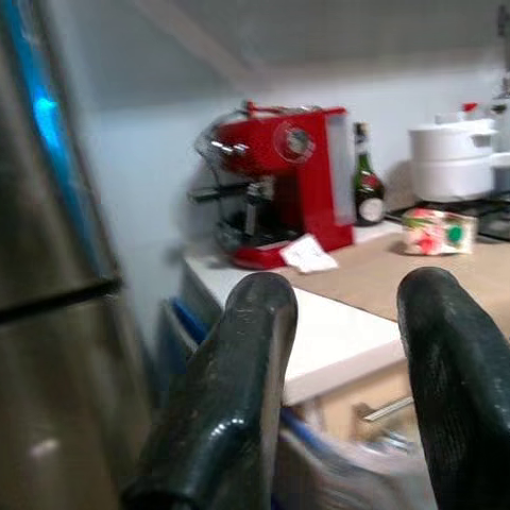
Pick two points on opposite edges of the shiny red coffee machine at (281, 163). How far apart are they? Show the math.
True size ≈ 25.0 cm
Endpoints: (275, 107), (291, 240)
Size in pixels = √((291 − 275)² + (240 − 107)²) = 134 px
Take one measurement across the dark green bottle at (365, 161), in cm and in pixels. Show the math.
True size ≈ 22.4 cm
Endpoints: (362, 124), (372, 224)
Size in pixels = √((372 − 362)² + (224 − 124)²) = 100 px
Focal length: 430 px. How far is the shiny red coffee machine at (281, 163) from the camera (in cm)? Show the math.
Depth = focal length × true size ÷ size in pixels = 430 × 25.0 ÷ 134 = 80.2 cm
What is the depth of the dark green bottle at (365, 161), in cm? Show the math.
Depth = focal length × true size ÷ size in pixels = 430 × 22.4 ÷ 100 = 96.3 cm
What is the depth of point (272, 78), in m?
0.930
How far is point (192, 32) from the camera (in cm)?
85.0
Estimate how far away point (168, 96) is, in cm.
85.6
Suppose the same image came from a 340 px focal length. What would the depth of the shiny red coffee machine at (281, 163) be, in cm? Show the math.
Depth = focal length × true size ÷ size in pixels = 340 × 25.0 ÷ 134 = 63.4 cm
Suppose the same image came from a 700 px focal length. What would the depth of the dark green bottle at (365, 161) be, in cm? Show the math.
Depth = focal length × true size ÷ size in pixels = 700 × 22.4 ÷ 100 = 156.8 cm
